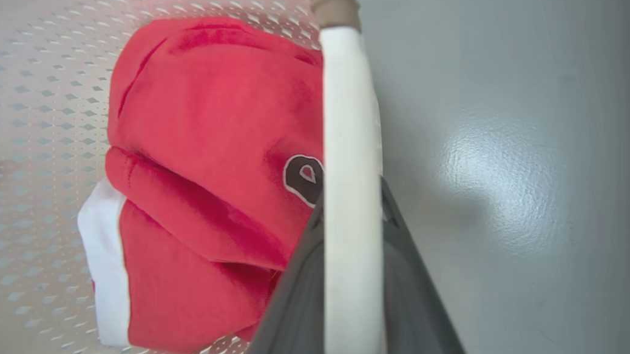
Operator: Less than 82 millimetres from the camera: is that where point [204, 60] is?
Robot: no
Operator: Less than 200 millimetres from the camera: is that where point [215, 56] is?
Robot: yes
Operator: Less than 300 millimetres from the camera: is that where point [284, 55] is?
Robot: yes
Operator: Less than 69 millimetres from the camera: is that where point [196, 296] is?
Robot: no
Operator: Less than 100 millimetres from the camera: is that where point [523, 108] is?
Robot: no
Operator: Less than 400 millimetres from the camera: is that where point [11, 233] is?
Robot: yes
